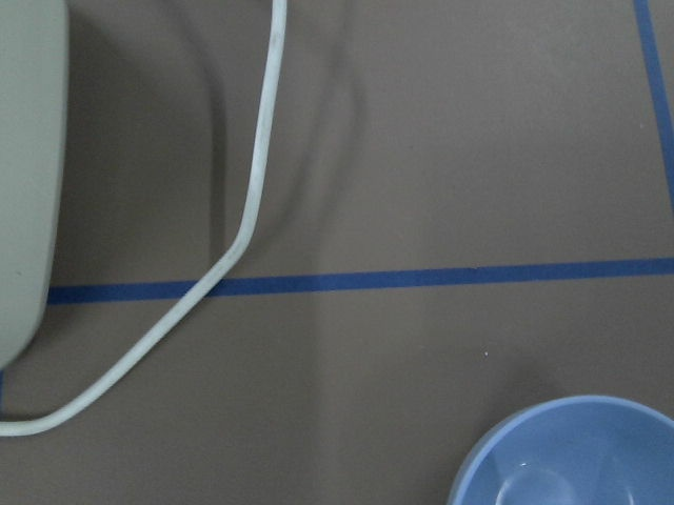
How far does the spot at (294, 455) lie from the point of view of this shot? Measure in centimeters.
Somewhere near 25.9 centimetres.

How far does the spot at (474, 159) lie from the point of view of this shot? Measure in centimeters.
Somewhere near 29.4 centimetres.

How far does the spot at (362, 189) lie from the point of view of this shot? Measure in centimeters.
Somewhere near 28.8 centimetres.

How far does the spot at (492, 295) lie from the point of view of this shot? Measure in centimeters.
Somewhere near 28.0 centimetres.

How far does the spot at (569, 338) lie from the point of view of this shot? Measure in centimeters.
Somewhere near 27.7 centimetres.

